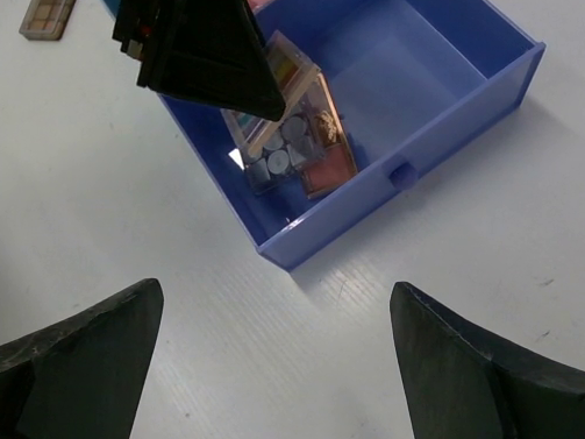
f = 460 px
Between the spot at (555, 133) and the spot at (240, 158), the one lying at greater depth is the spot at (240, 158).
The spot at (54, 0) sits 21 inches from the camera.
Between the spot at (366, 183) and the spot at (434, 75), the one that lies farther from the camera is the spot at (434, 75).
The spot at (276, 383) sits 13 inches from the camera.
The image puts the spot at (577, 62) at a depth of 14 inches.
